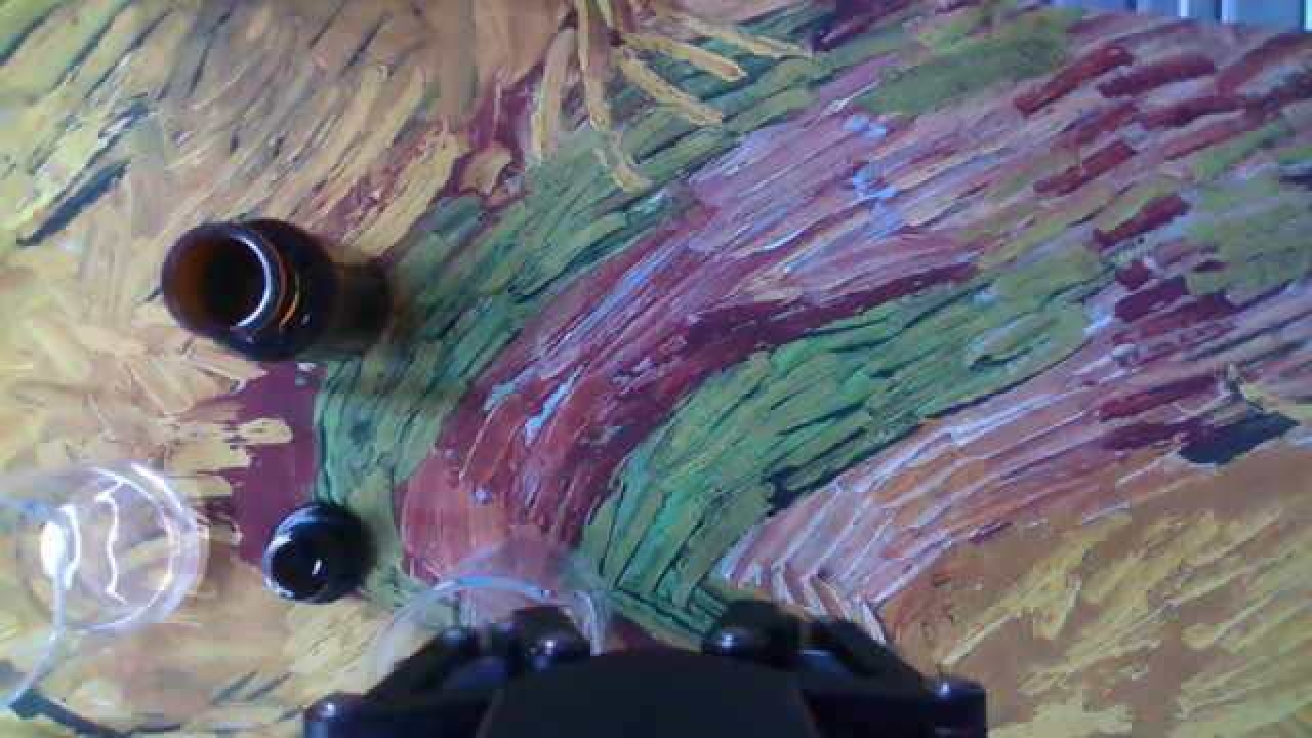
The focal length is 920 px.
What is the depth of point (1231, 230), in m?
0.43
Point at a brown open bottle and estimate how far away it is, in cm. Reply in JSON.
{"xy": [242, 288], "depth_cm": 33.9}
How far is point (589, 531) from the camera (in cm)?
42.7
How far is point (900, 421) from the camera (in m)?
0.43
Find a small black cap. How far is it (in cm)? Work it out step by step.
Location: (318, 554)
Edges: (276, 533), (364, 577)
Span in the image = sqrt((364 - 276)^2 + (577 - 533)^2) = 98 px
True span ≈ 4.3 cm
Distance = focal length * true span / span in the image = 920 * 4.3 / 98 = 40.4 cm
